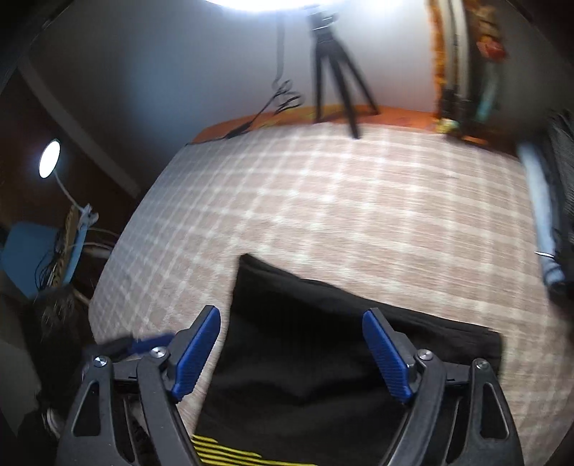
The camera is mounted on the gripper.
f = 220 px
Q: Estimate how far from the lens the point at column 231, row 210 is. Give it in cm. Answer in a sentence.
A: The point at column 231, row 210 sits 29.4 cm from the camera.
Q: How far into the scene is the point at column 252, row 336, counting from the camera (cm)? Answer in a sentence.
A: Along the camera's viewing axis, the point at column 252, row 336 is 19.2 cm out.
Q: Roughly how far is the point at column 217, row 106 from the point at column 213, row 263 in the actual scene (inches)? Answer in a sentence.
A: Between the point at column 217, row 106 and the point at column 213, row 263, the distance is 17.9 in.
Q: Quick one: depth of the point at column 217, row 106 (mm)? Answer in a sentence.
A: The distance between the lens and the point at column 217, row 106 is 470 mm.
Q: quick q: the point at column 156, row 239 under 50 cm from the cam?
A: Yes.
